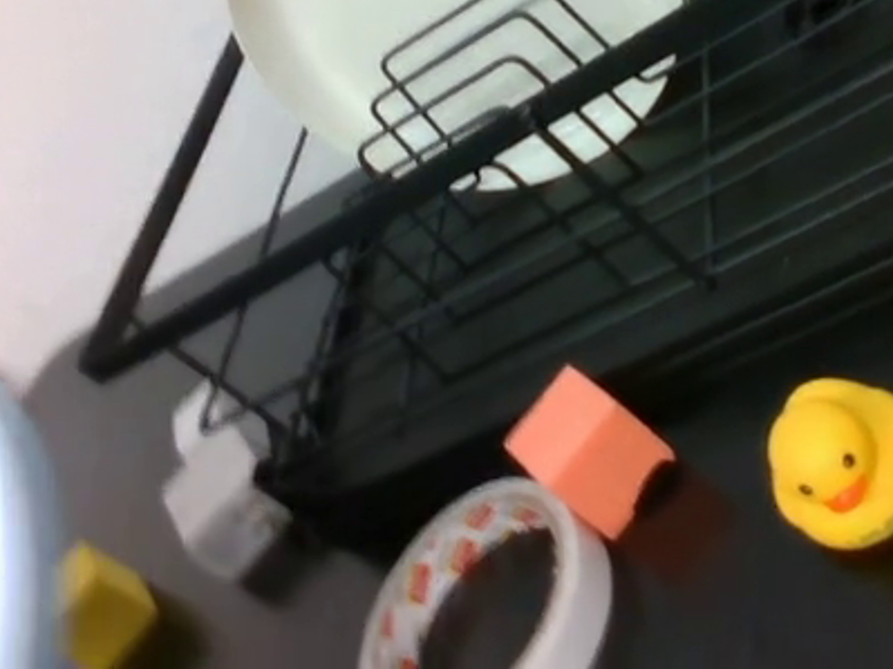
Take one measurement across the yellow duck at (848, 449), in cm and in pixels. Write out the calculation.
Real size ≈ 5.0 cm
Opposite edges: (848, 381), (848, 549)
Apparent size = 549 − 381 = 168 px
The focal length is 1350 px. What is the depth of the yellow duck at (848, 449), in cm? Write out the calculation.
Distance from the camera = focal length × real size / apparent size = 1350 × 5.0 / 168 = 40.2 cm
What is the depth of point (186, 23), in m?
0.780
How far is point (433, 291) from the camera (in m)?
0.609
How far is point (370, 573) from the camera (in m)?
0.532
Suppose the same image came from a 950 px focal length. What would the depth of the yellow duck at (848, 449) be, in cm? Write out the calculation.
Distance from the camera = focal length × real size / apparent size = 950 × 5.0 / 168 = 28.3 cm
